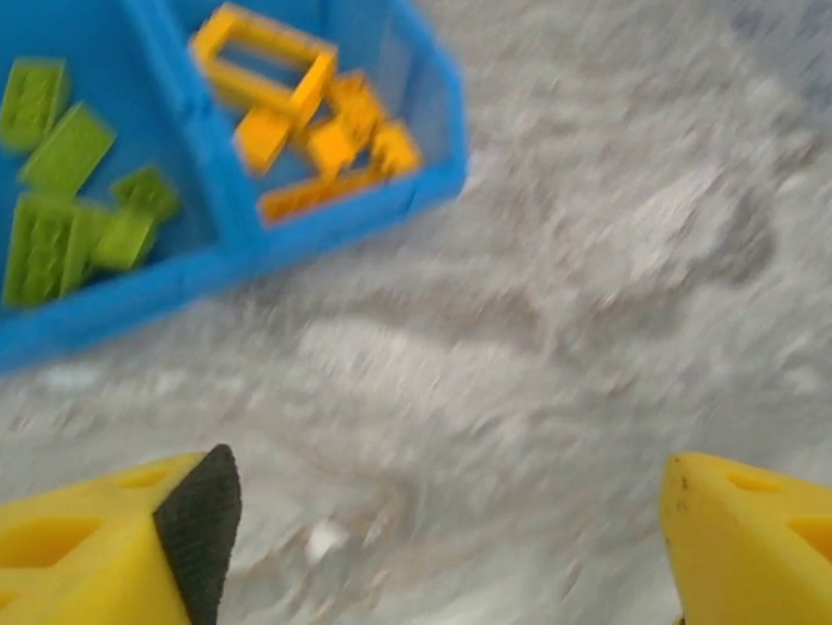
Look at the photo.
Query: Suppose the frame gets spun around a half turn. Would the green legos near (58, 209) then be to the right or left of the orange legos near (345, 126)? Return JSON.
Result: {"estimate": "right"}
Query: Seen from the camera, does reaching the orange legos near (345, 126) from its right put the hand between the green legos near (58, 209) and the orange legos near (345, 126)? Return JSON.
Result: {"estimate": "no"}
